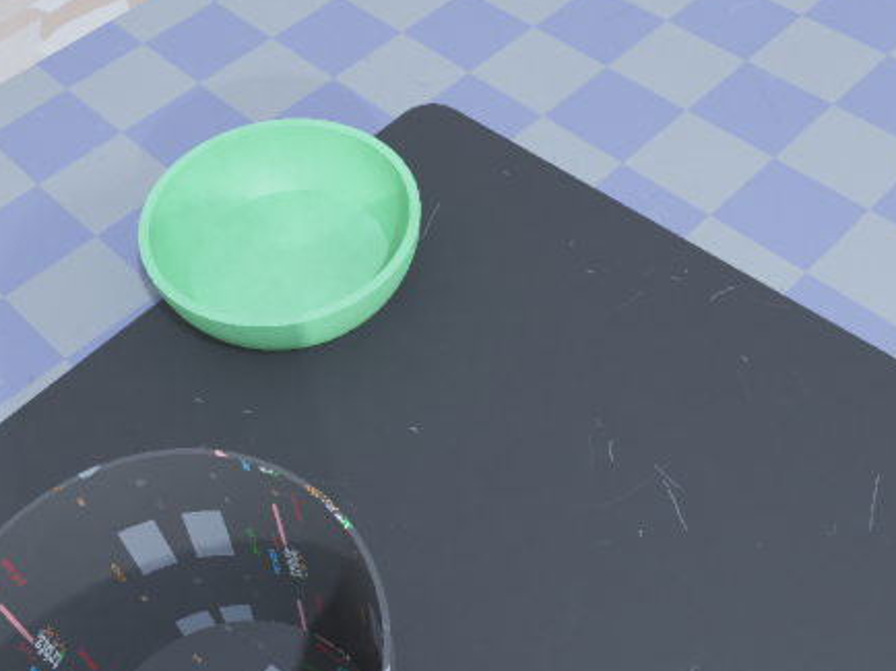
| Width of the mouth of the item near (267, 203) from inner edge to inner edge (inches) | 3.9 |
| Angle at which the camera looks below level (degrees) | 53 |
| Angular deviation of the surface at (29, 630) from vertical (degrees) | 2 |
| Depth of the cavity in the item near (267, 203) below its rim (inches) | 1.1 |
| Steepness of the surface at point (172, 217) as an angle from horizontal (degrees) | 73 |
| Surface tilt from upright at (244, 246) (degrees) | 90 |
